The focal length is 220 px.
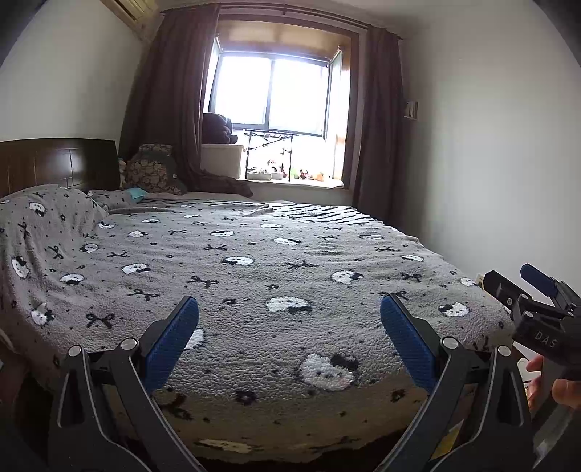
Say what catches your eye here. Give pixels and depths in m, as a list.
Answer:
- bed [254, 261]: 0.652 m

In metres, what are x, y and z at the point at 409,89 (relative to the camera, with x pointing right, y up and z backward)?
(1.188, 1.449, -1.670)

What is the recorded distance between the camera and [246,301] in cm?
45.8

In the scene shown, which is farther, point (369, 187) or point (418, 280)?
point (369, 187)

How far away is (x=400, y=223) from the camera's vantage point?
1983 mm

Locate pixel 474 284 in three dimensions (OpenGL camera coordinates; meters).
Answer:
(0.624, -0.171, -0.556)

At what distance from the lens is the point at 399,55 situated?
1589 millimetres

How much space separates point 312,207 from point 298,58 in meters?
2.097

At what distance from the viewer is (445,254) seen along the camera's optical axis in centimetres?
141.1

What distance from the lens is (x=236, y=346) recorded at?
327 millimetres

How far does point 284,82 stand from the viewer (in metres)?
2.288

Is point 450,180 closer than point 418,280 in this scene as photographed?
No

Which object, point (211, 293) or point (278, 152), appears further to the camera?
point (278, 152)

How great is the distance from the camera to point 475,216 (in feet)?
3.702

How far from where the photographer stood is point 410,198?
184.9 cm

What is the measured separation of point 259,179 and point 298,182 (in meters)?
0.365

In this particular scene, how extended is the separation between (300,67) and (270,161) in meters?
1.362

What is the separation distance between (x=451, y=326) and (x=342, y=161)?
1892mm
